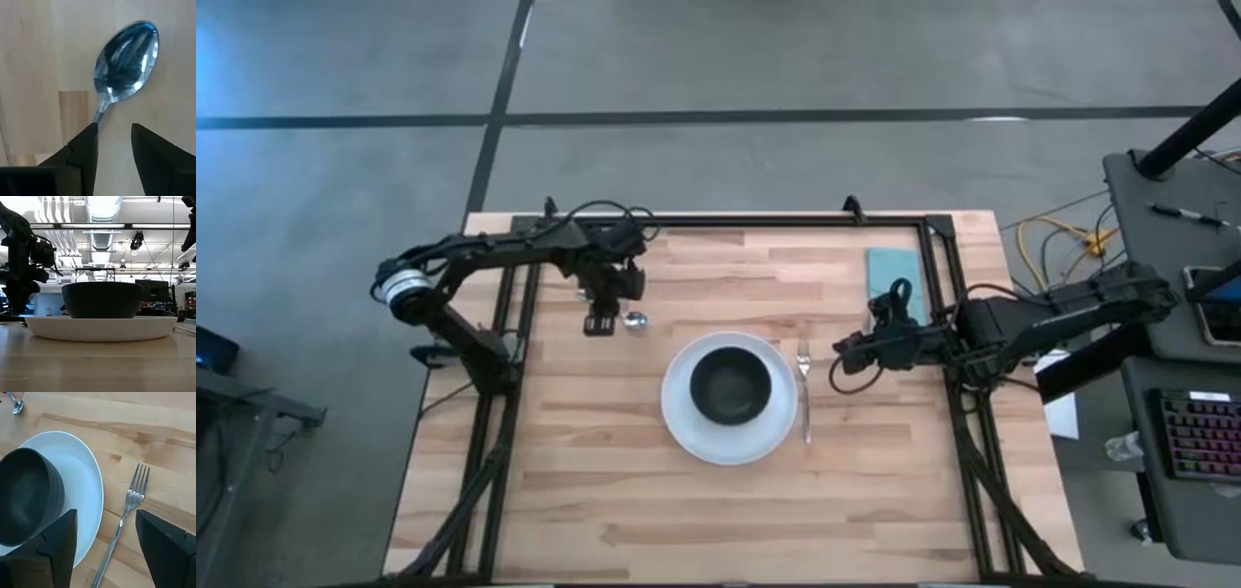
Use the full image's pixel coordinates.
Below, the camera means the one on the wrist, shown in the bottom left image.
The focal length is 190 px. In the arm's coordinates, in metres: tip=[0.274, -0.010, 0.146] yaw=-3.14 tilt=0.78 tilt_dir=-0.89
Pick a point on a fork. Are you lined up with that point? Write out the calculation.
Fork: pixel (124, 516)
Spot straight below the gripper: (165, 523)
Error right in the picture ≈ -0.056 m
Error up in the picture ≈ 0.011 m
Picture right, in the arm's axes = (cos(yaw), sin(yaw)) = (cos(-3.14), sin(-3.14)) = (-1.000, -0.002)
Picture up, in the arm's axes = (-sin(yaw), cos(yaw)) = (0.002, -1.000)
Move = error right * picture right + error up * picture up = -0.056 * (-1.000, -0.002) + 0.011 * (0.002, -1.000) = (0.056, -0.011) m
New position = tip + move = (0.274, -0.010) + (0.056, -0.011) = (0.330, -0.021) m
Length of the move = sqrt(0.056^2 + (-0.011)^2) = 0.057 m
Lined up (within 0.02 m)? 0.057 >= 0.02, so no
